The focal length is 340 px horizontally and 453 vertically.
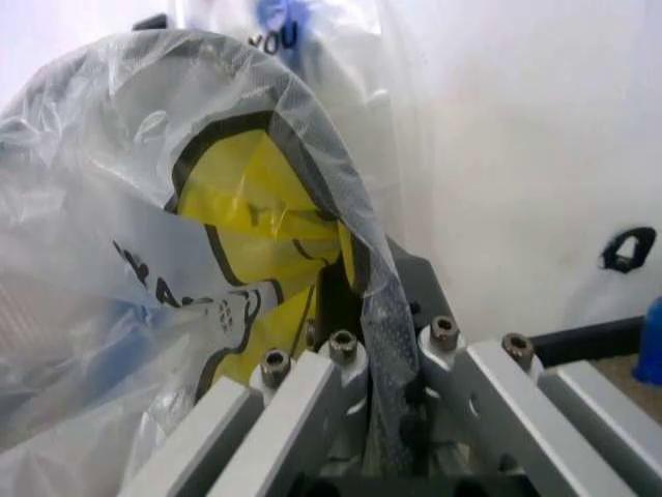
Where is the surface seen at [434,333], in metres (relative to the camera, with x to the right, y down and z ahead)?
(0.029, 0.018, 0.093)

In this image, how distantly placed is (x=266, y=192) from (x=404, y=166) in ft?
0.915

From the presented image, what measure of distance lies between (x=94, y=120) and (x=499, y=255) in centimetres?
44.3

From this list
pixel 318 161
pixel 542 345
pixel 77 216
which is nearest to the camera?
pixel 318 161

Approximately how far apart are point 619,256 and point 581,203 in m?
0.083

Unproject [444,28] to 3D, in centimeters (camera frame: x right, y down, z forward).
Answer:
(11.7, -16.9, 34.3)

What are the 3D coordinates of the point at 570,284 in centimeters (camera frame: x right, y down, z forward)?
(32.1, 3.6, 44.8)

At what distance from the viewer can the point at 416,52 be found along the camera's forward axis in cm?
35.4

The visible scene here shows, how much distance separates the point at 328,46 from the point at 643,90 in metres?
0.327

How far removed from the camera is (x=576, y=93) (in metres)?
0.351

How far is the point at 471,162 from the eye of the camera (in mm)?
394

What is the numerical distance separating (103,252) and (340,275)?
0.115 metres

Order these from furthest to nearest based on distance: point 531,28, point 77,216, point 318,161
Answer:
point 531,28 > point 77,216 > point 318,161

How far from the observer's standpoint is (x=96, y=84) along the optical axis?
142 mm

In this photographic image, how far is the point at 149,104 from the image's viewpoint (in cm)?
13.8

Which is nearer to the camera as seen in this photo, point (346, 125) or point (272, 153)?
point (272, 153)

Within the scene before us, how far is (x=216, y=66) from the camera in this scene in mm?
130

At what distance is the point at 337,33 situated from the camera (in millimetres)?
362

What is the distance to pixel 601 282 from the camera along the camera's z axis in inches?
17.37

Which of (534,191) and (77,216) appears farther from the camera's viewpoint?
(534,191)

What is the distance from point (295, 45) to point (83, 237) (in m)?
0.293

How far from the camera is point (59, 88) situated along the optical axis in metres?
0.146

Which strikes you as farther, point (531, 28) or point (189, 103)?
point (531, 28)
